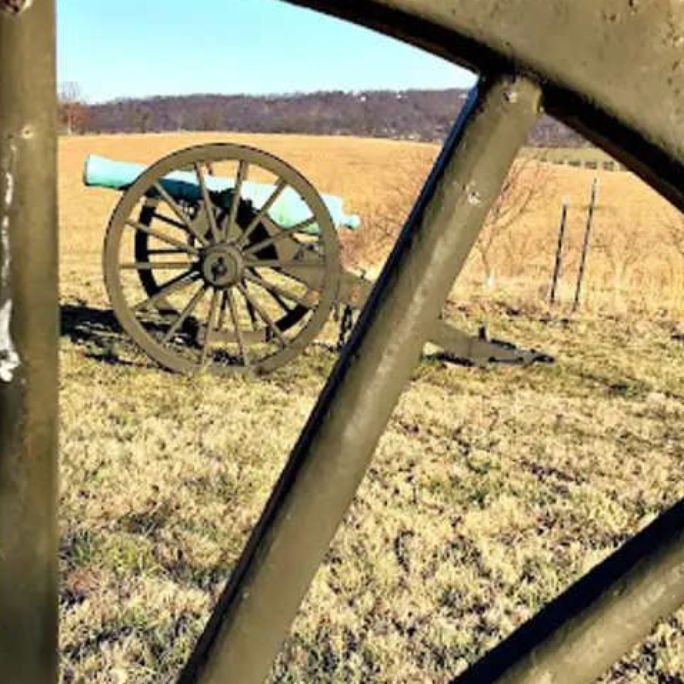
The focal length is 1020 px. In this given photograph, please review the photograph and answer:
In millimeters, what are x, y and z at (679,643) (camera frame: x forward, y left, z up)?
(3431, -1114, -1001)

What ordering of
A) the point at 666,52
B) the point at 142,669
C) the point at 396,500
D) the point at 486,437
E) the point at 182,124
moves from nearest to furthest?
the point at 666,52, the point at 142,669, the point at 396,500, the point at 486,437, the point at 182,124

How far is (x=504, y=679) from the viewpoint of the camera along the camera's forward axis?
2.84ft

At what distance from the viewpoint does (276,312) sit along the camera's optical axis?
11.7m

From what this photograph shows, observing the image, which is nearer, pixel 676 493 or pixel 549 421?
pixel 676 493

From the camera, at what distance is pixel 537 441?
618 cm

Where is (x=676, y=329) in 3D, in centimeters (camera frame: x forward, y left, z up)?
(1114, -353, 13)

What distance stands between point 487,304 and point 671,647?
9315 mm

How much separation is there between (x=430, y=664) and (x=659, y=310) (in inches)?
387

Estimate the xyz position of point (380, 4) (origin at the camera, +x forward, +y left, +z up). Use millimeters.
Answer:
(740, -27, 239)

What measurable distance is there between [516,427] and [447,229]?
5.82 metres

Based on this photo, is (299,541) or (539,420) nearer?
(299,541)

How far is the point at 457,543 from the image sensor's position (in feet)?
14.0

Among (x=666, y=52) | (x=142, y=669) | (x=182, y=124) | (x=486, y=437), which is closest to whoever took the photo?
(x=666, y=52)

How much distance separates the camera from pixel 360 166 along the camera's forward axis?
41.1m

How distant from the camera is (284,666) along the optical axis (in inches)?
121

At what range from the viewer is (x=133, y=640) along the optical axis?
3.11m

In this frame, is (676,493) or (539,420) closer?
(676,493)

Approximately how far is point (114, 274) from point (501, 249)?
45.2ft

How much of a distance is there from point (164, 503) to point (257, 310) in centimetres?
339

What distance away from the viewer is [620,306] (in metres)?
12.5

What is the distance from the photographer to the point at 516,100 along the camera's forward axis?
30.7 inches

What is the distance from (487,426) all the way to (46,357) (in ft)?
19.2
